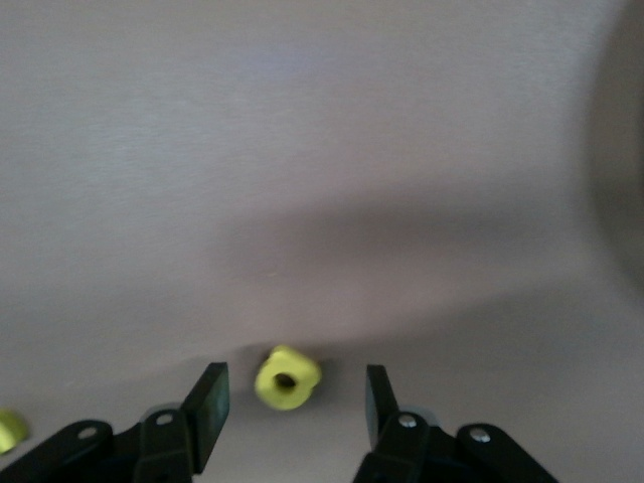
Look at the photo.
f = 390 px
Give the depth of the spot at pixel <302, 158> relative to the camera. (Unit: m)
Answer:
0.166 m.
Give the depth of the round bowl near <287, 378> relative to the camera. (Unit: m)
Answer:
0.179 m.
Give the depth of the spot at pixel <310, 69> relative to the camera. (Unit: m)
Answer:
0.160 m.
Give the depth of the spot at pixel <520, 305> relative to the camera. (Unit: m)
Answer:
0.176 m.
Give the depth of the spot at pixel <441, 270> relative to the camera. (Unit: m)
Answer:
0.173 m.
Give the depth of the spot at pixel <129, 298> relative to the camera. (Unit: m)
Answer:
0.175 m.
